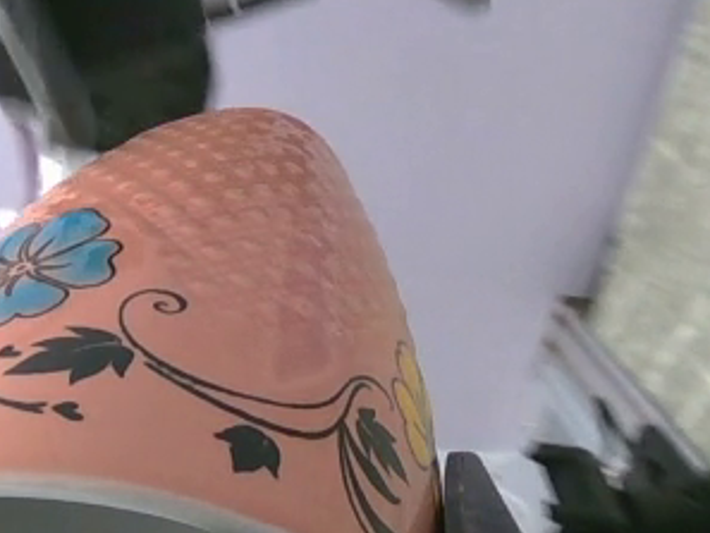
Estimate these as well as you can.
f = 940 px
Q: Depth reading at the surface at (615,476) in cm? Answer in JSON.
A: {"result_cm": 74.6}
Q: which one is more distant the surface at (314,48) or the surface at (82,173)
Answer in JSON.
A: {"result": "surface at (314,48)"}
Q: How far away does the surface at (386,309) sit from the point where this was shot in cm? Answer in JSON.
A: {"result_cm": 13.2}
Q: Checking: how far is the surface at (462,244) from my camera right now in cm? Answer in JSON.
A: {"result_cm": 85.9}
